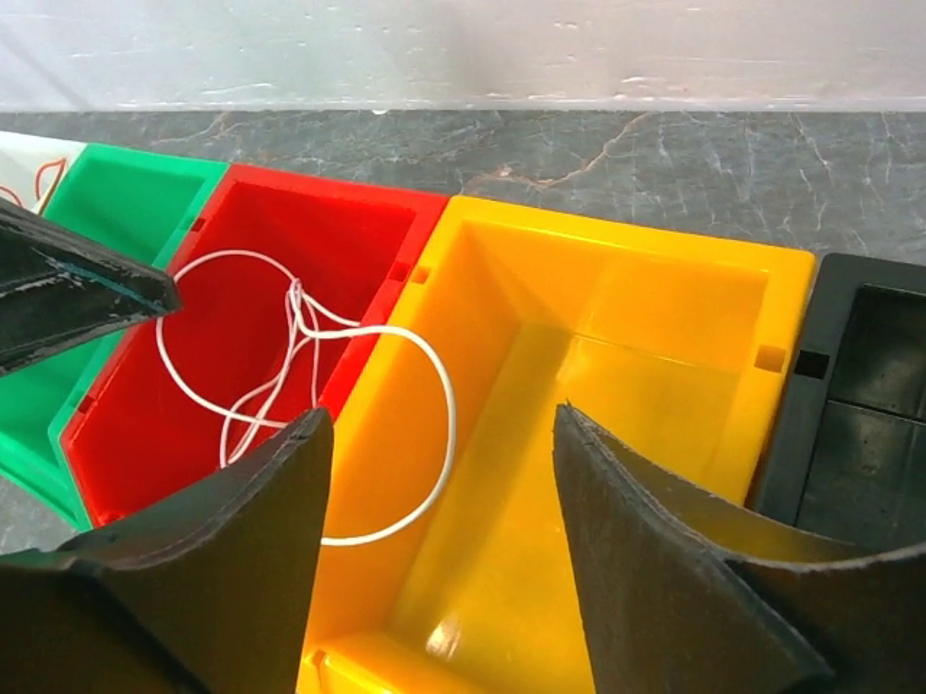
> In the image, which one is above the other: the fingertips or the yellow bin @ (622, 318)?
the yellow bin @ (622, 318)
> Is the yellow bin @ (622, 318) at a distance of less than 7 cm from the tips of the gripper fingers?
nope
